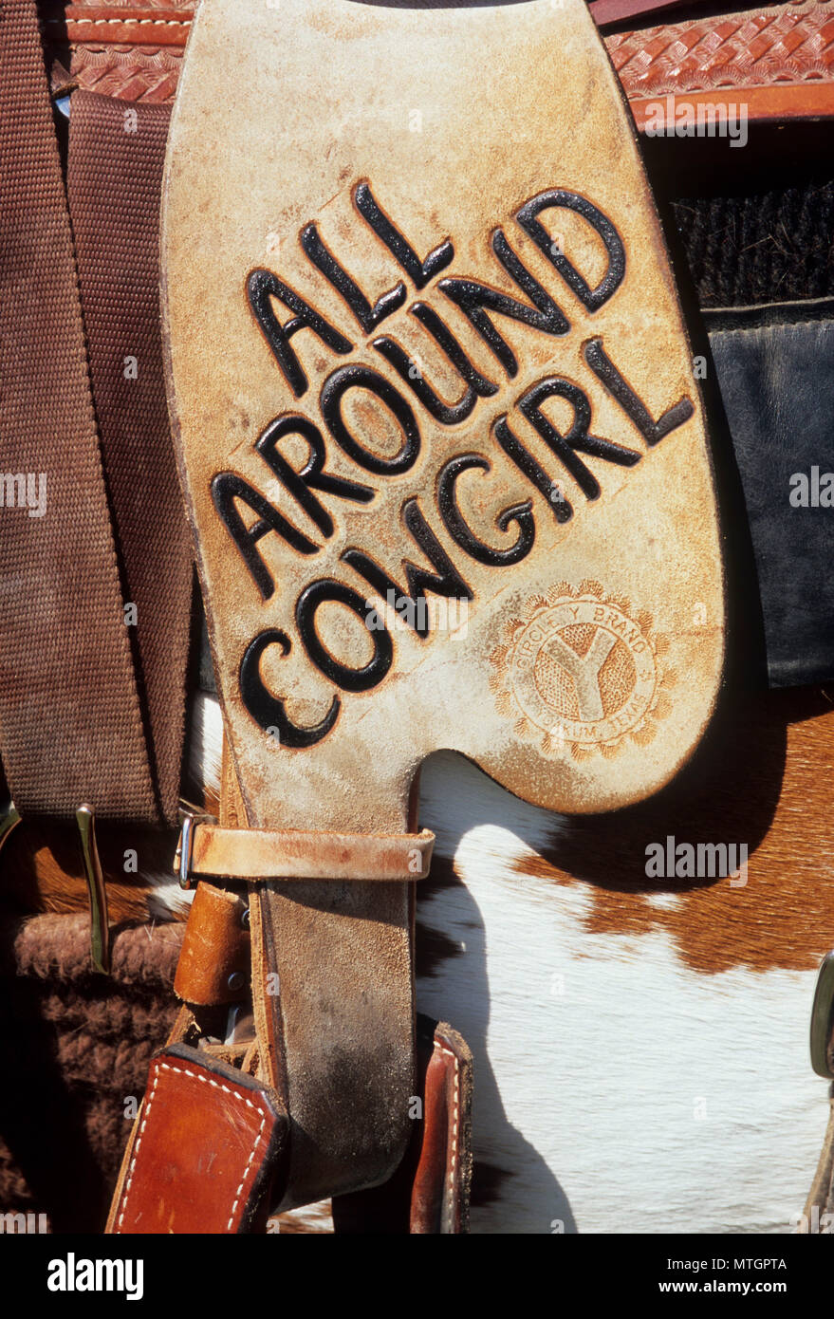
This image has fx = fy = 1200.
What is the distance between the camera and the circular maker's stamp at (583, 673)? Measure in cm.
45.6
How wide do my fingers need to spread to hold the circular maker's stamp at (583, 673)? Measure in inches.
2.8
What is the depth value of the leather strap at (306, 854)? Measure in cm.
46.1
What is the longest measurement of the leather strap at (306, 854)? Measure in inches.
3.8
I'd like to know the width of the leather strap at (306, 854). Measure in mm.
17
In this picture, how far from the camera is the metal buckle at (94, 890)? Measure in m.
0.515
